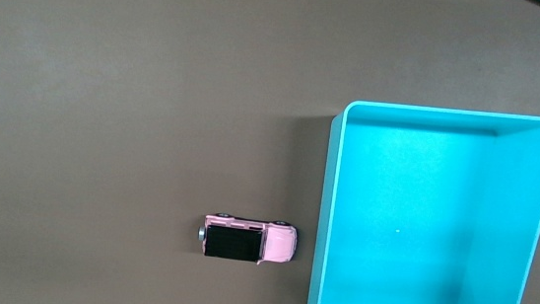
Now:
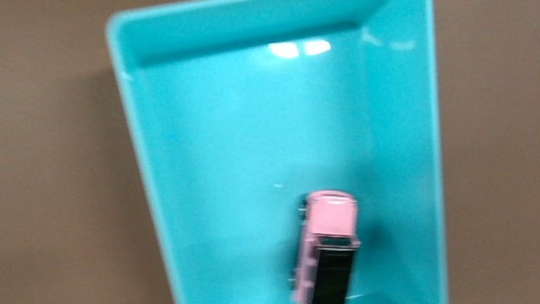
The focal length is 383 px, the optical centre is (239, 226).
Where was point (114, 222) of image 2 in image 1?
[274, 220]
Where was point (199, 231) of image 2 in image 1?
[330, 245]
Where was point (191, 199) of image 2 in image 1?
[333, 221]
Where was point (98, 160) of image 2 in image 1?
[280, 174]
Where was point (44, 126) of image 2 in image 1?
[254, 141]
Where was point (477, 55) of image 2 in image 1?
out of view
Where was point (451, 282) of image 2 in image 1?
out of view
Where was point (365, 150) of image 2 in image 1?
[472, 225]
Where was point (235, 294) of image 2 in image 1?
[337, 299]
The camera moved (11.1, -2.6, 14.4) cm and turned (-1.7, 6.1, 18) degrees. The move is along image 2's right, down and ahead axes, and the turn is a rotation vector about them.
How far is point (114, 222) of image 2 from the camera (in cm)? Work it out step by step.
Match in image 1: (274, 220)
Lens distortion: small
Corrected for the turn = (274, 220) rotated by (1.7, -6.1, -18) degrees = (228, 205)
Disparity in x = 228 - 114 = 114 px
Pixels from centre = 228 - 239 = -11 px
Depth = (focal length * move right - pixels from centre * move ahead) / disparity = (383 * 11.1 - (-11) * 14.4) / 114 = (4251.3 - (-158.4)) / 114 = 4409.7 / 114 = 38.7 cm
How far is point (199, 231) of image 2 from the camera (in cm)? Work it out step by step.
Match in image 1: (330, 245)
Lens distortion: small
Corrected for the turn = (330, 245) rotated by (1.7, -6.1, -18) degrees = (288, 211)
Disparity in x = 288 - 199 = 89 px
Pixels from centre = 288 - 239 = 49 px
Depth = (focal length * move right - pixels from centre * move ahead) / disparity = (383 * 11.1 - 49 * 14.4) / 89 = (4251.3 - 705.6) / 89 = 3545.7 / 89 = 39.8 cm
